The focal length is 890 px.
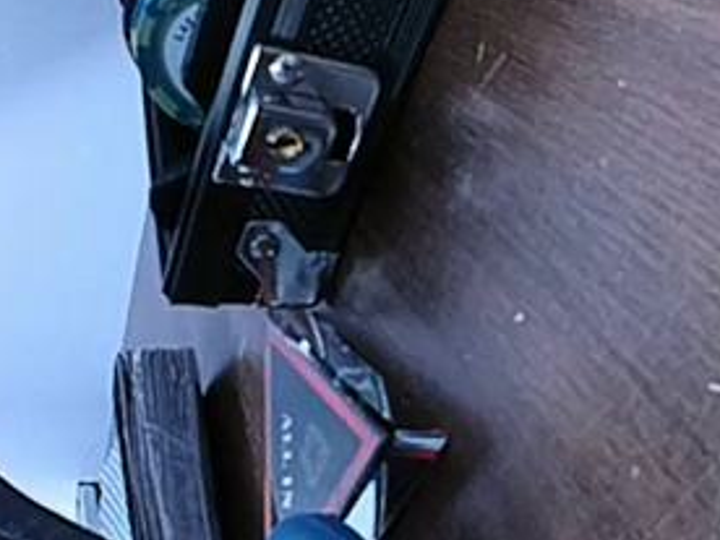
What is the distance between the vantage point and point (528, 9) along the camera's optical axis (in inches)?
4.93

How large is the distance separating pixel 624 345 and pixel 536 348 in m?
0.017

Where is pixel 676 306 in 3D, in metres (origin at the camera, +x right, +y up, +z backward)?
(0.034, -0.004, -0.091)

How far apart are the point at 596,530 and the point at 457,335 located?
0.043 metres

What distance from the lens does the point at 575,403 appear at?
105mm

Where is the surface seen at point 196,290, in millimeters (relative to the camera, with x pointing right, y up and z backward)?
(-32, -4, -172)

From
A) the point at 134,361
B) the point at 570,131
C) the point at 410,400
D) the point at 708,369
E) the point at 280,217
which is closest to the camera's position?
the point at 708,369

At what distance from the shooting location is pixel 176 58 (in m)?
0.199

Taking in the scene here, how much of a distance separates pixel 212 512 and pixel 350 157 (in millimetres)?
107

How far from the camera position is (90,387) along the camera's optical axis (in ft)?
1.739

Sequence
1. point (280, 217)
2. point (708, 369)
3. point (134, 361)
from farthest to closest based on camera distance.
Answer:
1. point (134, 361)
2. point (280, 217)
3. point (708, 369)

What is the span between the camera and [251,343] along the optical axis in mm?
228

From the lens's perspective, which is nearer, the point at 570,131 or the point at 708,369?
the point at 708,369

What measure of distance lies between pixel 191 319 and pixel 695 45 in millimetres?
230

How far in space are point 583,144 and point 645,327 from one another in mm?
27

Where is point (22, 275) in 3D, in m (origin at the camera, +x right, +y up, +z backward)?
(-0.193, -0.001, -0.482)

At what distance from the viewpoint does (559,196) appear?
0.113 m

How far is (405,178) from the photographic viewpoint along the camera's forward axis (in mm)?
156

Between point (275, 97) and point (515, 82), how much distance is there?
0.041 meters

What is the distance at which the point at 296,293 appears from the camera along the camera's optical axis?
179 millimetres

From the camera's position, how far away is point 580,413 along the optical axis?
104 millimetres

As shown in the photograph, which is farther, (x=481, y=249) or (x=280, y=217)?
(x=280, y=217)

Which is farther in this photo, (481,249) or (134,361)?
(134,361)
